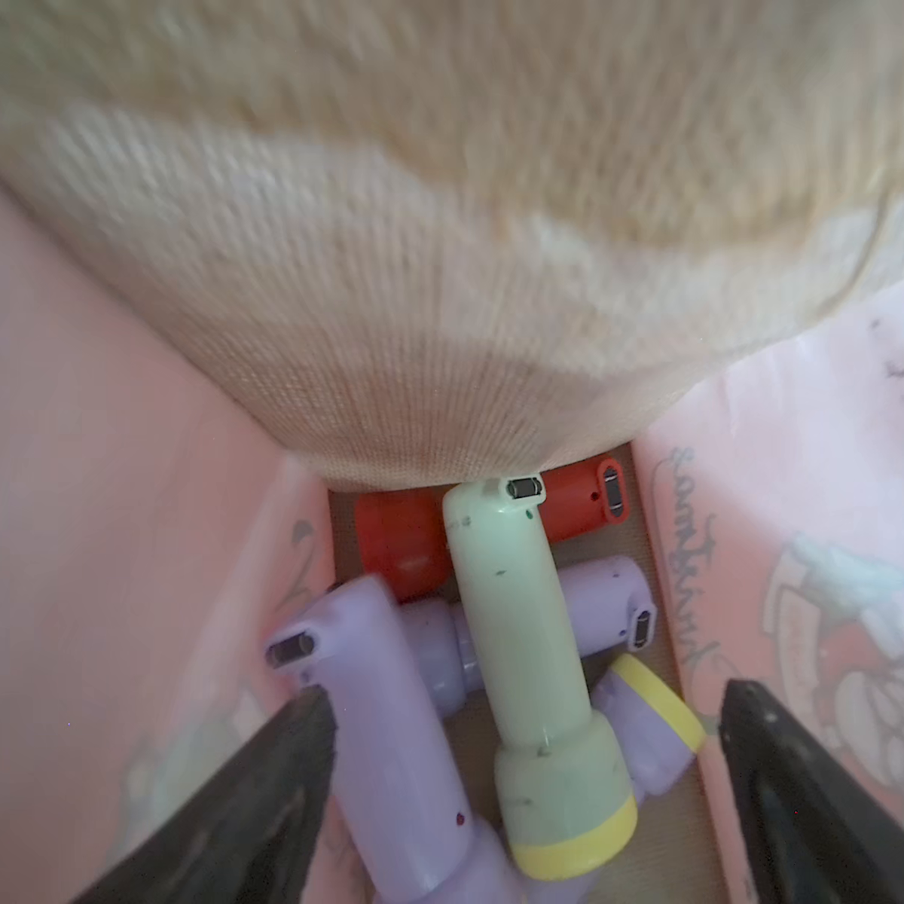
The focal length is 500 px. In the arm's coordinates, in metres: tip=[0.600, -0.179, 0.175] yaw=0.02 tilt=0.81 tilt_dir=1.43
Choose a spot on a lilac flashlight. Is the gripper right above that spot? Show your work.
Lilac flashlight: at (433, 855)
Spot straight below the gripper: (479, 672)
Offset right in the image: about -0.013 m
Offset up in the image: about -0.052 m
Image right, in the arm's axes = (cos(yaw), sin(yaw)) = (cos(0.02), sin(0.02)) = (1.000, 0.020)
Image up, in the arm's axes = (-sin(yaw), cos(yaw)) = (-0.020, 1.000)
Move = offset right * image right + offset up * image up = -0.013 * (1.000, 0.020) + (-0.052) * (-0.020, 1.000) = (-0.012, -0.052) m
Target = tip + move = (0.600, -0.179) + (-0.012, -0.052) = (0.588, -0.231) m
Distance to move = sqrt((-0.012)^2 + (-0.052)^2) = 0.053 m
Lined up (within 0.02 m)? 0.053 >= 0.02, so no
